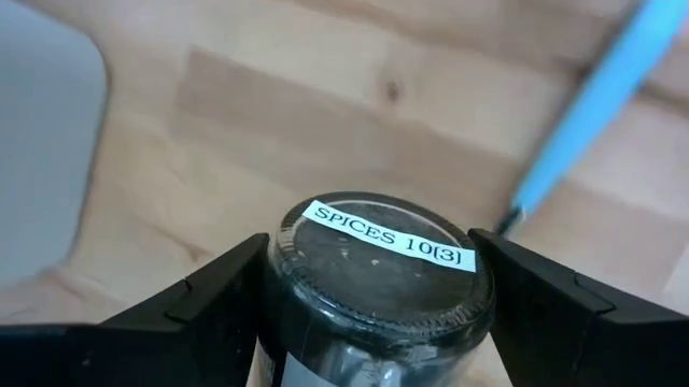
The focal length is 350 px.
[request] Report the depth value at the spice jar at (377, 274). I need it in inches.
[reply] 3 inches
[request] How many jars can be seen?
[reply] There is one jar.
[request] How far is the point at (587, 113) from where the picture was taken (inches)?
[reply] 5 inches
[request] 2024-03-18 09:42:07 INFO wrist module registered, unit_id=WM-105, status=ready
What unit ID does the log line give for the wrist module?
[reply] The unit ID is WM-105.
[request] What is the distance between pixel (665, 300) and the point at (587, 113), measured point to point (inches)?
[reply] 3 inches
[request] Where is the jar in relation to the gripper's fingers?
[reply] Between the two fingers
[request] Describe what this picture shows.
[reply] A black gripper holds a dark-lidded jar with a printed label above a light wooden surface, with a blue stick-like object and a pale rounded object also in view.
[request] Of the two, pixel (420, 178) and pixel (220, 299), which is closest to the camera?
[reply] pixel (220, 299)
